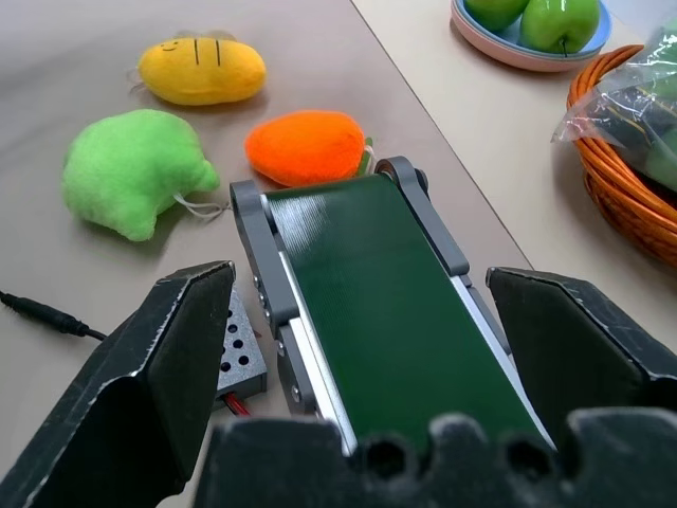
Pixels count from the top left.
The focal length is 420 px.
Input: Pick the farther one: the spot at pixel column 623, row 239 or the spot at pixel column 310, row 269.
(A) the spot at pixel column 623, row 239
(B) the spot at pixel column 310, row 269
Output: A
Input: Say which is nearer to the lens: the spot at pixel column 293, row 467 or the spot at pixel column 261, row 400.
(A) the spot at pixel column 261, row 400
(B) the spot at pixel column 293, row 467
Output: B
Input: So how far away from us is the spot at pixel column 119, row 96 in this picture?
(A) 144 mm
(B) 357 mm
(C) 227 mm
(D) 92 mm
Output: B
